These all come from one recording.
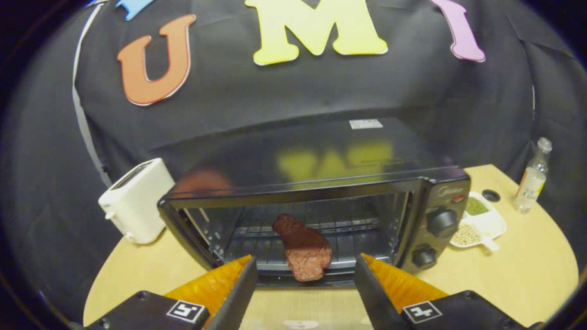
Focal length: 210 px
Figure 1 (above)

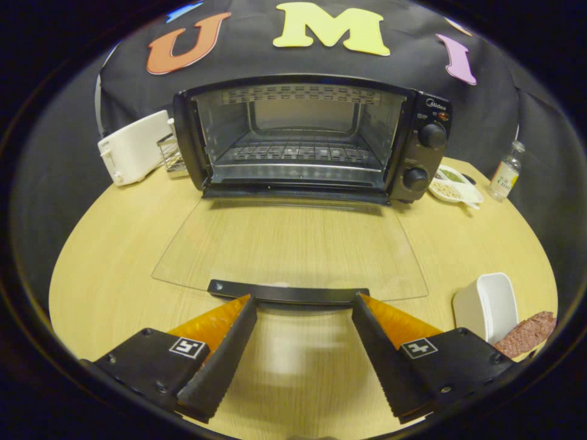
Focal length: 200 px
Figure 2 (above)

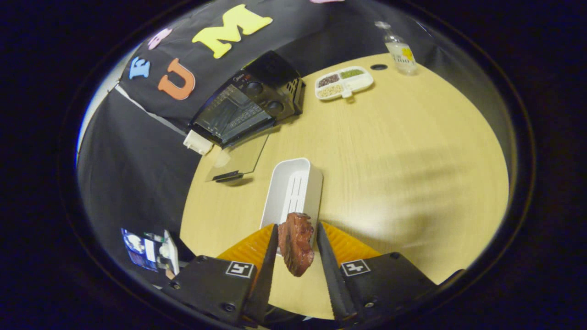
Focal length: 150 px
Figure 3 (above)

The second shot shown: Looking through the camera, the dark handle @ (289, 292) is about 165 mm away.
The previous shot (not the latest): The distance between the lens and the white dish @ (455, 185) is 302 mm.
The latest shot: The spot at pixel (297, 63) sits 484 mm from the camera.
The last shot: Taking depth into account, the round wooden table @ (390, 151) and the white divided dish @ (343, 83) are 263 mm apart.
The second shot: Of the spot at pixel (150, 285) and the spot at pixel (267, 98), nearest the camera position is the spot at pixel (150, 285).
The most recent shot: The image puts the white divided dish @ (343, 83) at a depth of 316 mm.
